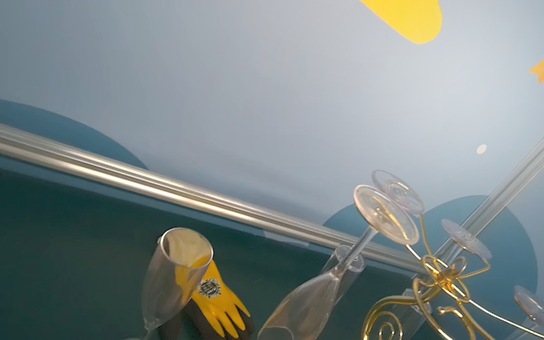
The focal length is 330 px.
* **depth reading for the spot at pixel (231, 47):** 54.3 cm
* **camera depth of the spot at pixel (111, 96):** 55.3 cm
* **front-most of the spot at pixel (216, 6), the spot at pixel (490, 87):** The spot at pixel (216, 6)
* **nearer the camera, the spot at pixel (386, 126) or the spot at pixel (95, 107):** The spot at pixel (95, 107)
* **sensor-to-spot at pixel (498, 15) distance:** 58.5 cm
